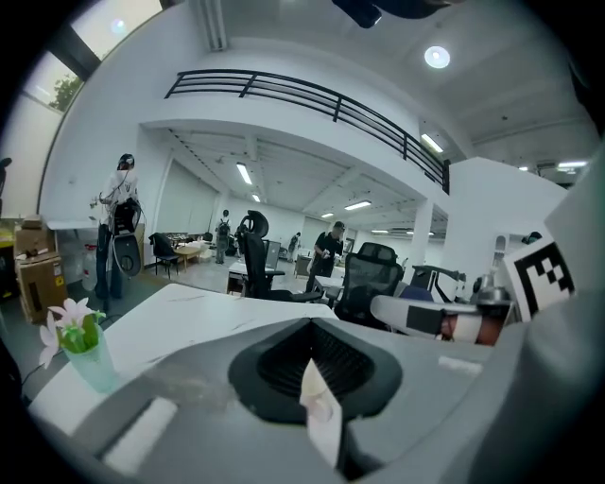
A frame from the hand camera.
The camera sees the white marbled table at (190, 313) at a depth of 0.34 metres.
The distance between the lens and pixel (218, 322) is 0.35 metres.
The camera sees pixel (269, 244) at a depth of 3.99 metres.
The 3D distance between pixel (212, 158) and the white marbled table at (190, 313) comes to 4.07 metres.
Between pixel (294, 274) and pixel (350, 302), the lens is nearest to pixel (350, 302).
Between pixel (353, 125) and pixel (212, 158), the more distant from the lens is pixel (212, 158).
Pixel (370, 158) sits 1.81 metres from the camera.
